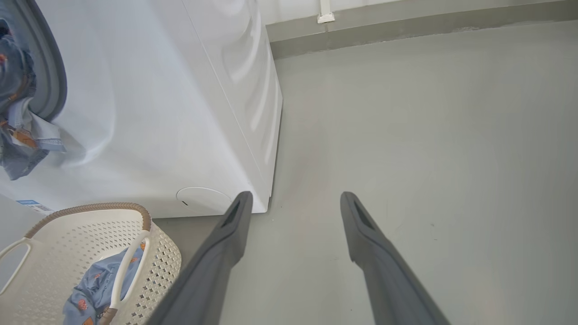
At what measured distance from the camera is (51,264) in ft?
1.368

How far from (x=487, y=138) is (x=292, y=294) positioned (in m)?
0.529

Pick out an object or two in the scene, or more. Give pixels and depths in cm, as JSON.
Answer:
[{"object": "washing machine", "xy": [158, 113], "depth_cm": 26.7}, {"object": "basket", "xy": [67, 234], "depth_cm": 44.1}]

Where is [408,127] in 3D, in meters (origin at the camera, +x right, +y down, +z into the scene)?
(0.301, -0.087, 0.553)

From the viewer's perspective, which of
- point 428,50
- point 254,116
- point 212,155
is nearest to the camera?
point 212,155

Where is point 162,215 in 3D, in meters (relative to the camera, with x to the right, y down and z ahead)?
(-0.282, 0.120, 0.502)

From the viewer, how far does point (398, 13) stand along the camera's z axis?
0.846m

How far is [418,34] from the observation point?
2.713ft

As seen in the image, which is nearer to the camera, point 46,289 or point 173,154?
point 173,154

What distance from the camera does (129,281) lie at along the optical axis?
0.338 m

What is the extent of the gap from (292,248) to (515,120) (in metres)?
0.590

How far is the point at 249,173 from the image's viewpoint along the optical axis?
372 mm

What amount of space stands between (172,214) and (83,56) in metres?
0.348

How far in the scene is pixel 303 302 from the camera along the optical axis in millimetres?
359

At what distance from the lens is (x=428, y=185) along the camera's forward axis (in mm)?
445

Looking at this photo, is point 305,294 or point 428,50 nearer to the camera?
point 305,294

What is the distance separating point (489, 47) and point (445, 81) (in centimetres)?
26.3

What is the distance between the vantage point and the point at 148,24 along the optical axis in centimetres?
18.8
